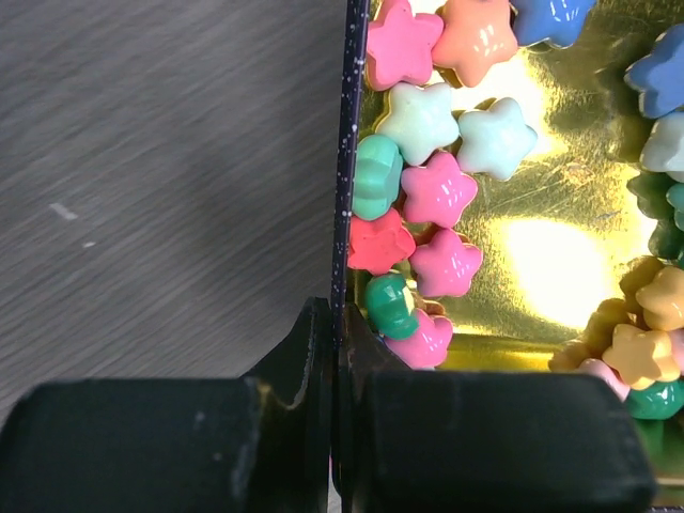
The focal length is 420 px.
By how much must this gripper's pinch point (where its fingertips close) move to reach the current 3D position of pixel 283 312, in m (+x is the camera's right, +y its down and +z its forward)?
(-0.024, 0.007, 0.045)

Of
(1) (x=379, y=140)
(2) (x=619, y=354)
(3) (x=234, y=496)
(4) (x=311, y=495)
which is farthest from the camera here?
(2) (x=619, y=354)

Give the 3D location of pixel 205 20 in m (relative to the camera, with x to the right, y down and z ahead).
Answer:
(-0.061, -0.106, 0.186)

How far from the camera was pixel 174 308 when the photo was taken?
0.189 metres

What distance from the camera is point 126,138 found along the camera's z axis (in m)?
0.184

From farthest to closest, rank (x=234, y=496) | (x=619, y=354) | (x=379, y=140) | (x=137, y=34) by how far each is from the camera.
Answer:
(x=137, y=34) → (x=619, y=354) → (x=379, y=140) → (x=234, y=496)

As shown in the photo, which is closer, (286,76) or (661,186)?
(661,186)

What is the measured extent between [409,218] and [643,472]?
11.7 cm

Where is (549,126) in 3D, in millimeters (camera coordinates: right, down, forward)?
(78, -50, 156)

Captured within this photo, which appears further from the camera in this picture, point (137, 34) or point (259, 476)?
point (137, 34)

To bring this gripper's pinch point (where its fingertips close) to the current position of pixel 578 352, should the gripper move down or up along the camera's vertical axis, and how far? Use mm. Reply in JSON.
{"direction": "down", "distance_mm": 21}

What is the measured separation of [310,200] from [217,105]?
2.34 inches

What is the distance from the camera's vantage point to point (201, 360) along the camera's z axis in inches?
7.51

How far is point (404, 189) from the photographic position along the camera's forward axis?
14.3cm

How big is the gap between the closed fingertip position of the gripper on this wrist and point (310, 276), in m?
0.048

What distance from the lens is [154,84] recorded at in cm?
18.4

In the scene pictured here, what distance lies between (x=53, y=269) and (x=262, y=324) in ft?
0.309

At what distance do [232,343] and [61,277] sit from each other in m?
0.080

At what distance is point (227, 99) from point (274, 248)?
70 mm

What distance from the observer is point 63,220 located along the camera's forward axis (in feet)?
0.598

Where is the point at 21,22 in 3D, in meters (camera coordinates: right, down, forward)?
(-0.137, -0.101, 0.178)

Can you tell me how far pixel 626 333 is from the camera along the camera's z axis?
0.160 m

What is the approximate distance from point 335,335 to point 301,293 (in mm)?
86

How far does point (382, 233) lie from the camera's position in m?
0.138

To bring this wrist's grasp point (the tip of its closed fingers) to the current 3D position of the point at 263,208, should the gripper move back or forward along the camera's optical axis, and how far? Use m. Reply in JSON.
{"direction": "forward", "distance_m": 0.042}

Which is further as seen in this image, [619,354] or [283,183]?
[283,183]

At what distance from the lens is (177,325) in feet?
0.620
